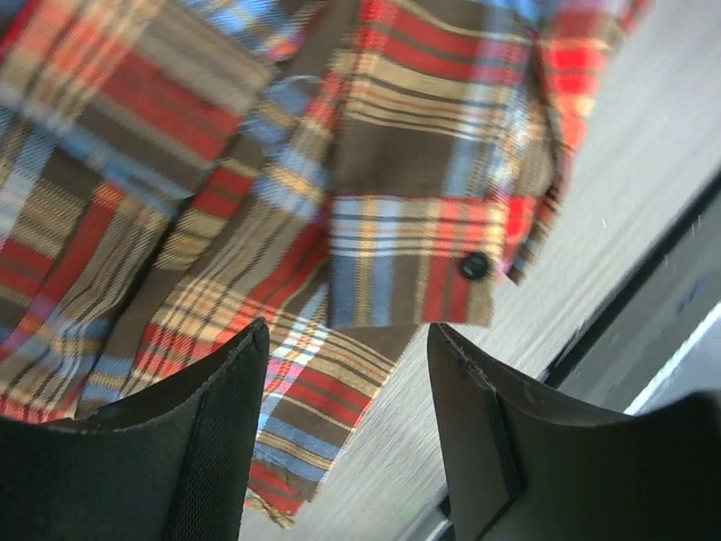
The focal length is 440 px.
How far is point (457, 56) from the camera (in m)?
0.162
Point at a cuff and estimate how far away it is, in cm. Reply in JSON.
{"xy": [417, 259], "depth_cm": 17.3}
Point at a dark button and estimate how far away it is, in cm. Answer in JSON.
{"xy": [474, 266], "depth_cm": 17.5}
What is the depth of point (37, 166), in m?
0.141
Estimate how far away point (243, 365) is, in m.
0.112
